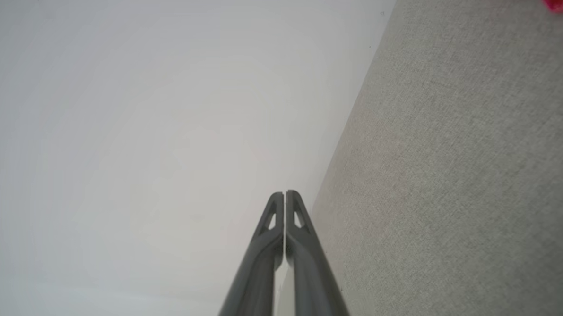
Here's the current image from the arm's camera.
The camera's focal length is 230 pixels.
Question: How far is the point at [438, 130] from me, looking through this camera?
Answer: About 191 mm

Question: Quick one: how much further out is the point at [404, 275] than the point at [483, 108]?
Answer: About 46 mm

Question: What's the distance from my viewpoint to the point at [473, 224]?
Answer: About 149 mm

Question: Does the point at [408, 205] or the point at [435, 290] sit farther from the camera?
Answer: The point at [408, 205]

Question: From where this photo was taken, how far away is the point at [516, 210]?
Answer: About 126 mm

